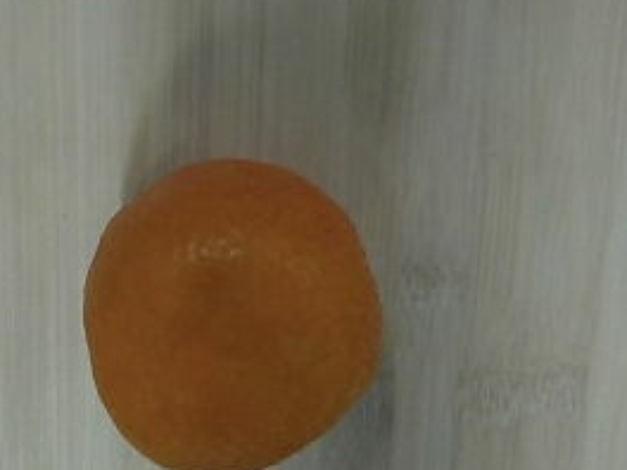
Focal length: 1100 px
- How broad is the orange at (229, 288)? A rough figure will do.
- 6cm
- please estimate depth for the orange at (229, 288)
A rough figure will do.
- 23cm
